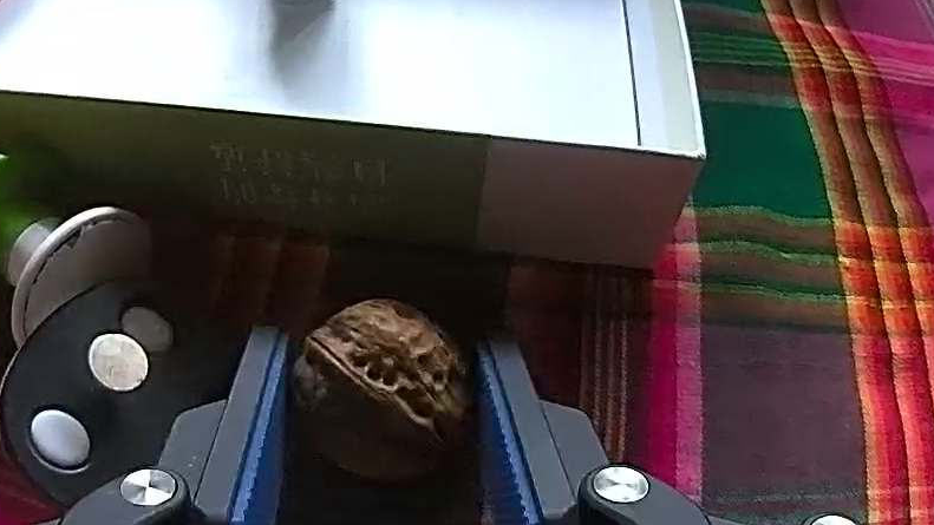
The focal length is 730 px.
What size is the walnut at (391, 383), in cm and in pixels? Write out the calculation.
Real span: about 2.8 cm
Edge pixels: (322, 453), (443, 332)
Apparent span = sqrt((443 - 322)^2 + (453 - 332)^2) = 171 px
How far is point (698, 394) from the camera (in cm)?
12.3
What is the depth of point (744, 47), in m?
0.183
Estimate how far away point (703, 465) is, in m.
0.115
